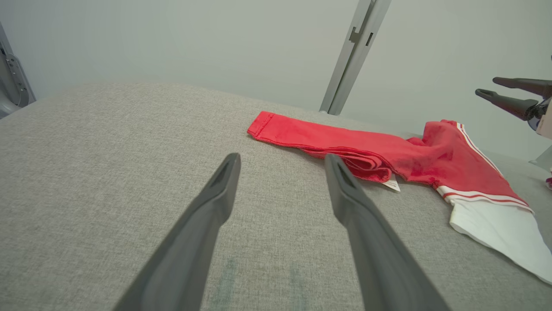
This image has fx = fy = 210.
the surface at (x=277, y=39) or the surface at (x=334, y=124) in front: The surface at (x=334, y=124)
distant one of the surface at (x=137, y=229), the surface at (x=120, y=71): The surface at (x=120, y=71)
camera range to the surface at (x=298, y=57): 610 mm
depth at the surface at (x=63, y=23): 535 mm
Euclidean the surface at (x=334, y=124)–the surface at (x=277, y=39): 353 mm
